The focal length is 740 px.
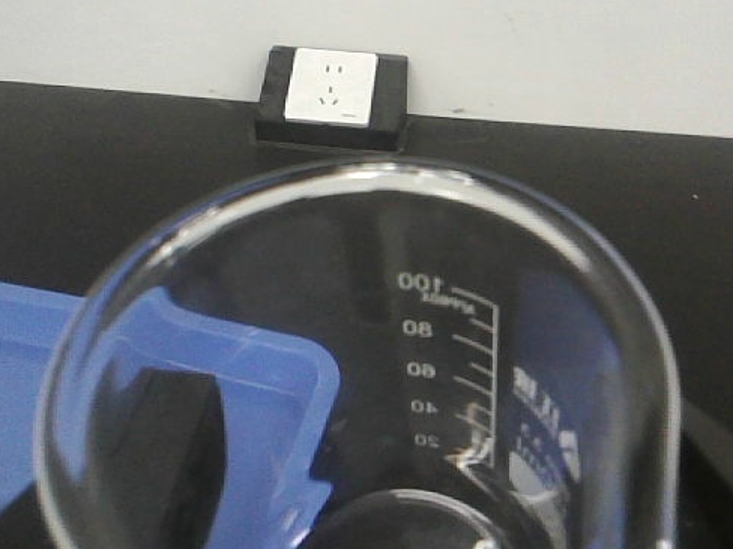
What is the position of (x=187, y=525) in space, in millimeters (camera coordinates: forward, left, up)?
(101, 23, -33)

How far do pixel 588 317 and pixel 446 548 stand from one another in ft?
0.18

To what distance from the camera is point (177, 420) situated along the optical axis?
103 mm

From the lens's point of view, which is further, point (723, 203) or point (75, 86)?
point (75, 86)

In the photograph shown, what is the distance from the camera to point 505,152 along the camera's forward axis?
75.0cm

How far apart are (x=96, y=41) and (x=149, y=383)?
81.4 centimetres

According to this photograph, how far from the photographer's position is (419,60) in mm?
782

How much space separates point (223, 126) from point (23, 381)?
373 millimetres

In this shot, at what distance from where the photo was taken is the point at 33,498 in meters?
0.09

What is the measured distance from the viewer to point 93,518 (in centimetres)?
8.6

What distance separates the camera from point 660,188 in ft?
2.29

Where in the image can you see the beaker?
[508,369]

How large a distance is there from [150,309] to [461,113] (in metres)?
0.74

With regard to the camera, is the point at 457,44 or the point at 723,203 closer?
the point at 723,203

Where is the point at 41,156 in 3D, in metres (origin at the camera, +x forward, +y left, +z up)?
(0.727, 0.315, 0.115)

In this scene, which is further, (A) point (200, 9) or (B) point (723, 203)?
(A) point (200, 9)

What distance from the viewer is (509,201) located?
105mm

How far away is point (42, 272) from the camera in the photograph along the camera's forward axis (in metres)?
0.59
